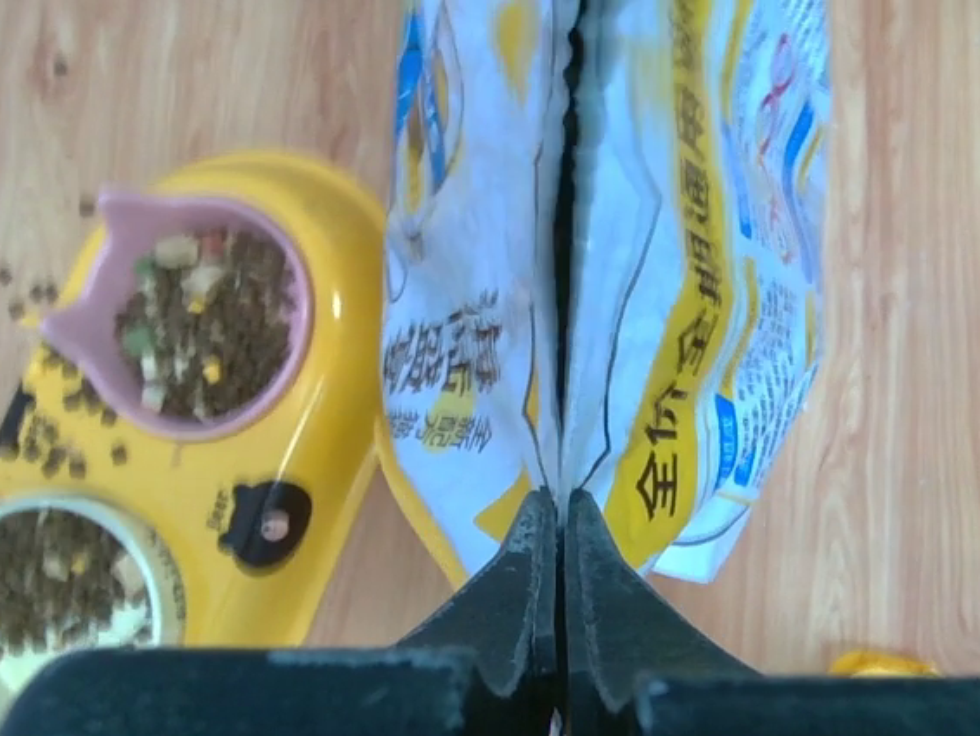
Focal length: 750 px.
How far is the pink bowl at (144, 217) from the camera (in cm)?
39.0
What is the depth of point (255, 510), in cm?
37.9
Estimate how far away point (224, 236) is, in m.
0.408
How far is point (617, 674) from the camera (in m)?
0.069
